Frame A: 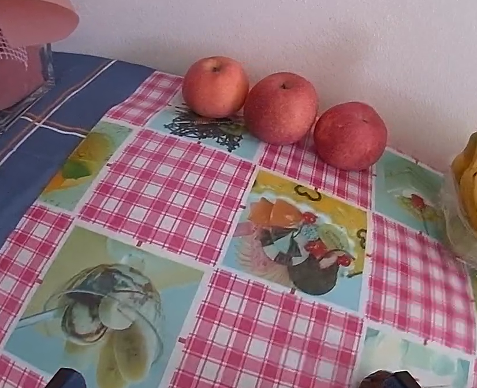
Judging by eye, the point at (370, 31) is 346 millimetres from the camera.
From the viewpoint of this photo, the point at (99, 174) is 299 millimetres away.
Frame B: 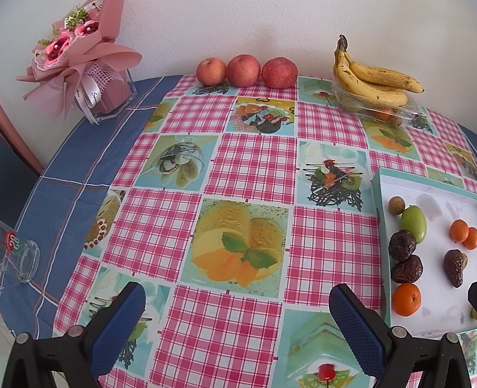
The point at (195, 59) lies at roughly 493 millimetres from the camera.
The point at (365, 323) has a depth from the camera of 65 millimetres.
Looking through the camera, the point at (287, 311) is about 205 millimetres away.
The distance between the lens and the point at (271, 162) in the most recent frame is 319 millimetres.
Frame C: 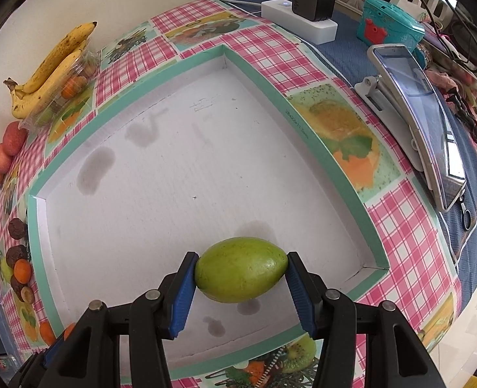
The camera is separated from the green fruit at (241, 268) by 92 millimetres.
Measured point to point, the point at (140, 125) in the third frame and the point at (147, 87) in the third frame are 39 millimetres apart.
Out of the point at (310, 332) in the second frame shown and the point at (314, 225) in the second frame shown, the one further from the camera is the point at (314, 225) in the second frame shown.
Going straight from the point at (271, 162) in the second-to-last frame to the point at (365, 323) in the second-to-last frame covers 272 millimetres.
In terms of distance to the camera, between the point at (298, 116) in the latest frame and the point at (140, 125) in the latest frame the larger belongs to the point at (140, 125) in the latest frame.
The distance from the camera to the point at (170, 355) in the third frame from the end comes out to 209 millimetres.
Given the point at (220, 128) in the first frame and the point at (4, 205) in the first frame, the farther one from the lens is the point at (220, 128) in the first frame.
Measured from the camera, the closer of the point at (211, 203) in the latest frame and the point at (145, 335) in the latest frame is the point at (145, 335) in the latest frame.
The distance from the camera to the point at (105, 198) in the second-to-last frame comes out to 313 millimetres.
